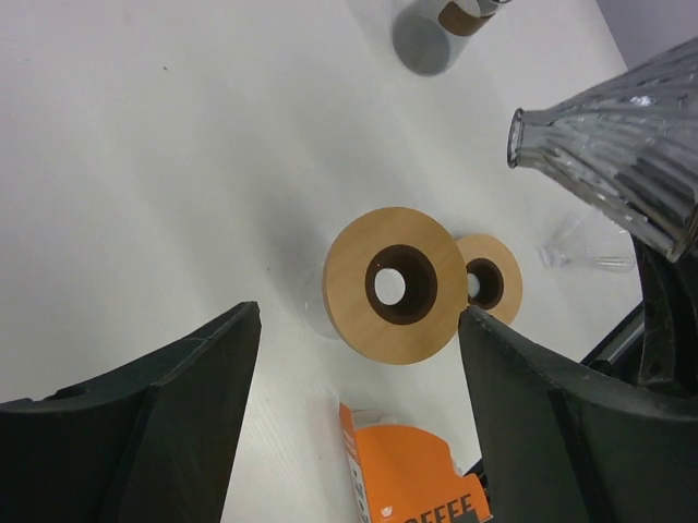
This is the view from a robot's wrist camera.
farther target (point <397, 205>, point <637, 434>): point <397, 205>
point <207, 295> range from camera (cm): 41
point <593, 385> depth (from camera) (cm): 8
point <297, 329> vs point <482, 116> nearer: point <297, 329>
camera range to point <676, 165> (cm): 18
